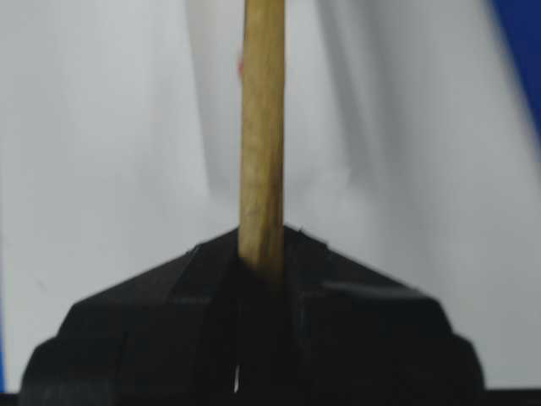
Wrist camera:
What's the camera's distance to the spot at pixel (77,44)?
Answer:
9.6 in.
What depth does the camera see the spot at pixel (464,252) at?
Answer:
9.2 in.
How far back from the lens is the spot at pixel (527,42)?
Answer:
10.2 in.
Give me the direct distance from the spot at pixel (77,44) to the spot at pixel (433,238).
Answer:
7.0 in.
